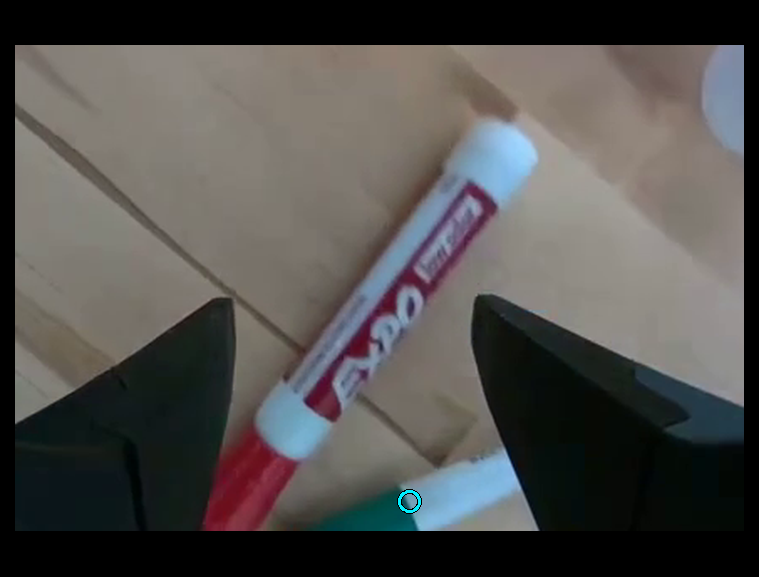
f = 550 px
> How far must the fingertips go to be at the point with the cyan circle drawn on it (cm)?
5.5cm.
